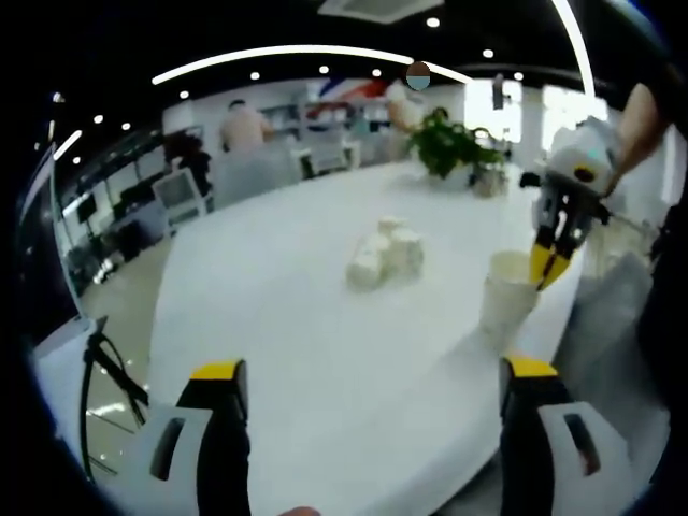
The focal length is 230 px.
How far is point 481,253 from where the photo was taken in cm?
46.7

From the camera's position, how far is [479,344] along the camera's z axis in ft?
0.91

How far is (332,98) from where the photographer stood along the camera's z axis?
166.54 inches

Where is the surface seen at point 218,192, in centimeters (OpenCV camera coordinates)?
(-71.9, -34.3, 89.6)

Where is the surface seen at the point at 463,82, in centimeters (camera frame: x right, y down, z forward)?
(241.5, -458.0, 403.2)

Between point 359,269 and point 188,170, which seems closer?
point 359,269

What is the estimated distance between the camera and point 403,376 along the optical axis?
0.826ft

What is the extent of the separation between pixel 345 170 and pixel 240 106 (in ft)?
5.33

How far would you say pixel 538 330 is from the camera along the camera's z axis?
0.28m

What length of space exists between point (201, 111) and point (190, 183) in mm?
3260

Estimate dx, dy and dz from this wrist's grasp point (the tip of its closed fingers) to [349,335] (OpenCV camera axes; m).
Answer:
(-0.023, 0.050, 0.187)

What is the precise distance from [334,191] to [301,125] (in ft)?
14.38

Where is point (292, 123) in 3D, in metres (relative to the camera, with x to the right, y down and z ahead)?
(-1.594, -2.993, 4.015)

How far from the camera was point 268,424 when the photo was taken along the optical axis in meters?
0.20

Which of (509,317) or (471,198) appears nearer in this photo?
(509,317)

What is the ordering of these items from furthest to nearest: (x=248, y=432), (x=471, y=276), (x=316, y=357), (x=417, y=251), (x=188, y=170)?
(x=188, y=170) → (x=471, y=276) → (x=417, y=251) → (x=316, y=357) → (x=248, y=432)

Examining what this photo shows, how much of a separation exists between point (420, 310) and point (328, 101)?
5499mm

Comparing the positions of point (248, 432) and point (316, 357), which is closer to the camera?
point (248, 432)

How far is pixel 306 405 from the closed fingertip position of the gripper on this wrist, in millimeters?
166

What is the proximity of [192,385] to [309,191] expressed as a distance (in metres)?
0.97

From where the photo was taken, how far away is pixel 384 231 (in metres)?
0.43

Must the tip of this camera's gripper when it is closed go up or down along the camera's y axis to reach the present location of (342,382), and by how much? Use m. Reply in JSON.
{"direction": "down", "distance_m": 0.093}

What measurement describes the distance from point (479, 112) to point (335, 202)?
557.4 cm

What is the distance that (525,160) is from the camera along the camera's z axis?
3848 millimetres

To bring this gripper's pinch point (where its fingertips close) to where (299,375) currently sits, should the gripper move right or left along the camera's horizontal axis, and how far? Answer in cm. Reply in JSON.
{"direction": "left", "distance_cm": 8.5}

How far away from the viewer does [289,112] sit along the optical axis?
388.7 centimetres

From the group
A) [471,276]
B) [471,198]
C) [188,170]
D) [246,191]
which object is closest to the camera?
[471,276]
